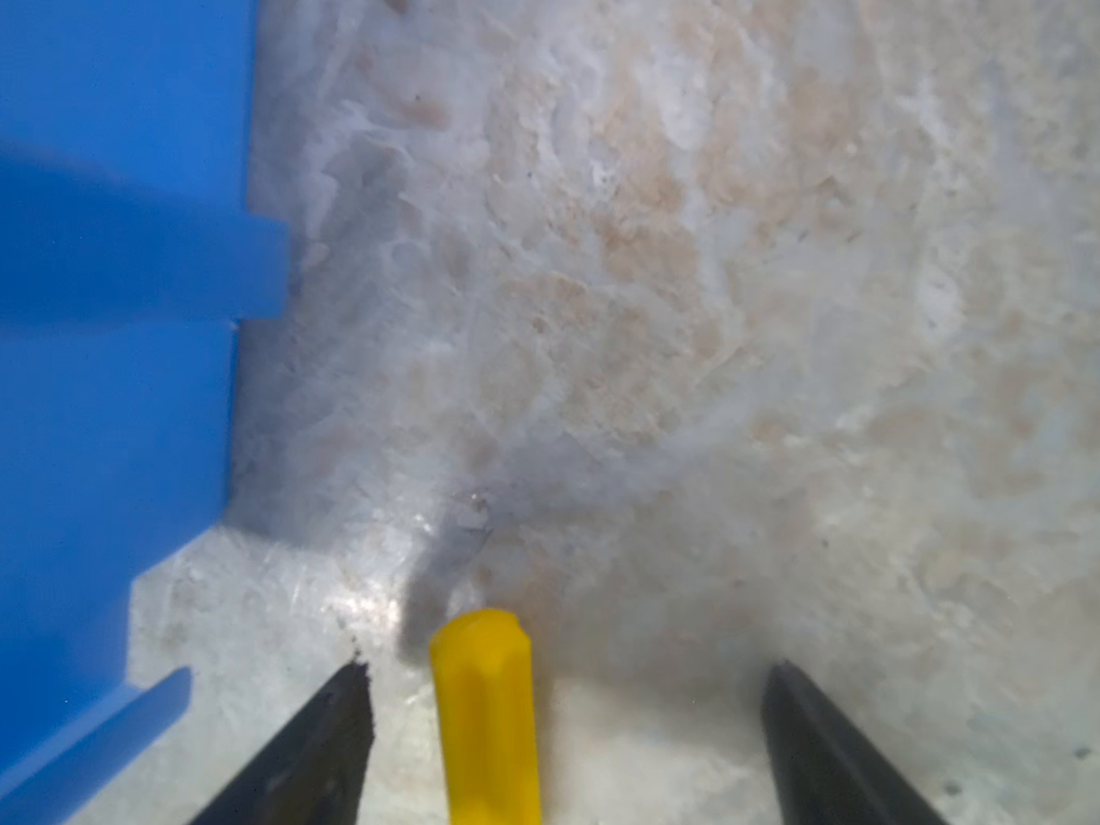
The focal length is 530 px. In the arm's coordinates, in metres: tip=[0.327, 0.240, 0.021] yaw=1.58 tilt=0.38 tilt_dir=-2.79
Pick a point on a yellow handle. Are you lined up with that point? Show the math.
Yellow handle: pixel (486, 737)
Going straight down, the gripper lands at: (572, 662)
Gap right in the picture ≈ -0.013 m
Gap up in the picture ≈ -0.006 m
Picture right, in the arm's axes = (cos(yaw), sin(yaw)) = (cos(1.58), sin(1.58)) = (-0.009, 1.000)
Picture up, in the arm's axes = (-sin(yaw), cos(yaw)) = (-1.000, -0.009)
Move = gap right * picture right + gap up * picture up = -0.013 * (-0.009, 1.000) + (-0.006) * (-1.000, -0.009) = (0.006, -0.013) m
New position = tip + move = (0.327, 0.240) + (0.006, -0.013) = (0.333, 0.227) m
Length of the move = sqrt(0.006^2 + (-0.013)^2) = 0.014 m
Lined up (within 0.02 m)? 0.014 < 0.02, so yes
